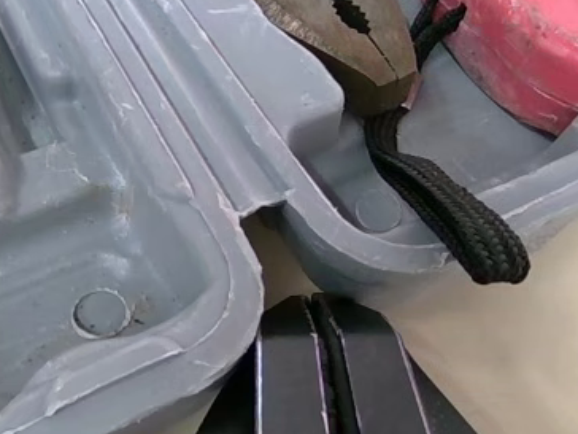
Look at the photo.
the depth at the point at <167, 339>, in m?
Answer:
I'd estimate 0.072 m.
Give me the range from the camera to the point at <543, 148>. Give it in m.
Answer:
Approximately 0.116 m.
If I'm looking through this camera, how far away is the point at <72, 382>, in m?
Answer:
I'd estimate 0.067 m.
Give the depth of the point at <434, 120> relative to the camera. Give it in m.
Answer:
Looks like 0.119 m.
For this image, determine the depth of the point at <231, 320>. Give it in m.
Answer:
0.075 m, roughly.
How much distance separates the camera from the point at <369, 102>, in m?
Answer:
I'd estimate 0.110 m.
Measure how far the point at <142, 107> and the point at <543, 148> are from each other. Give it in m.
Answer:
Around 0.071 m, point to point.
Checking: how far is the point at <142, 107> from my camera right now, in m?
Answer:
I'd estimate 0.097 m.
